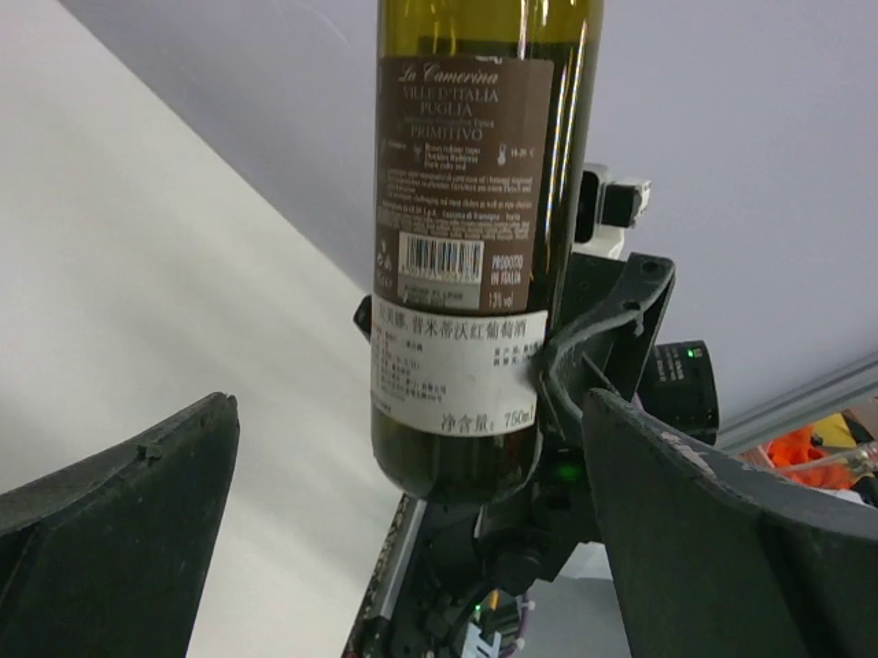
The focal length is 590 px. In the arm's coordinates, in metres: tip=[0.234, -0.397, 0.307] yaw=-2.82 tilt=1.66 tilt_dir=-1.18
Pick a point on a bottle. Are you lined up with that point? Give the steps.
Bottle: at (484, 61)
Spot straight below the gripper: below the image
Gap right in the image ≈ -0.018 m
Gap up in the image ≈ 0.081 m
Image right, in the arm's axes = (cos(yaw), sin(yaw)) = (cos(-2.82), sin(-2.82)) = (-0.949, -0.316)
Image up, in the arm's axes = (-sin(yaw), cos(yaw)) = (0.316, -0.949)
Move = gap right × image right + gap up × image up = -0.018 × (-0.949, -0.316) + 0.081 × (0.316, -0.949) = (0.043, -0.071) m
Target = tip + move = (0.234, -0.397) + (0.043, -0.071) = (0.277, -0.468) m
Length of the move = √(0.043² + (-0.071)²) = 0.083 m
Lined up (within 0.02 m)? 0.083 ≥ 0.02, so no
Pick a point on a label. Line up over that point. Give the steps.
Label: at (452, 387)
Spot straight below the gripper: below the image
Gap right in the image ≈ 0.038 m
Gap up in the image ≈ 0.041 m
Image right, in the arm's axes = (cos(yaw), sin(yaw)) = (cos(-2.82), sin(-2.82)) = (-0.949, -0.316)
Image up, in the arm's axes = (-sin(yaw), cos(yaw)) = (0.316, -0.949)
Move = gap right × image right + gap up × image up = 0.038 × (-0.949, -0.316) + 0.041 × (0.316, -0.949) = (-0.023, -0.051) m
Target = tip + move = (0.234, -0.397) + (-0.023, -0.051) = (0.211, -0.448) m
Length of the move = √((-0.023)² + (-0.051)²) = 0.056 m
Lined up already (within 0.02 m)? 0.056 ≥ 0.02, so no
